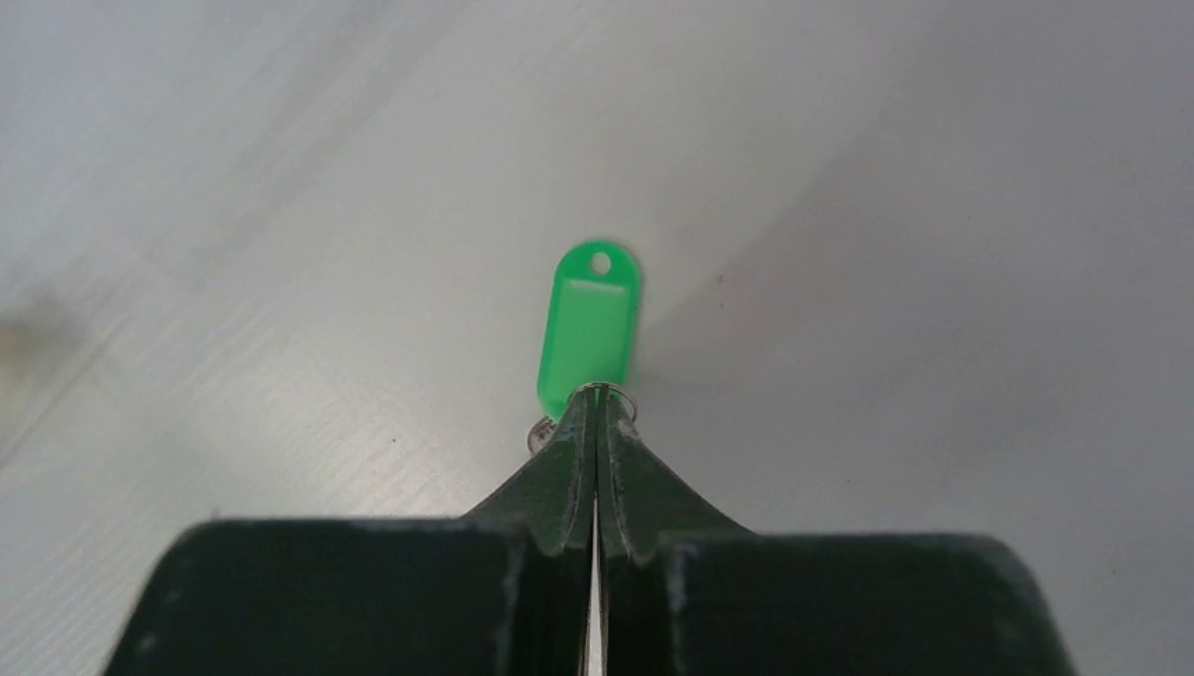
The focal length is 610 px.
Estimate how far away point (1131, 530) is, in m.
0.152
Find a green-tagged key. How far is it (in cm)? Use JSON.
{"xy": [594, 289], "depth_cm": 16.0}
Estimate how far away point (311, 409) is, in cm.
16.8
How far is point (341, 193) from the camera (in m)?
0.167
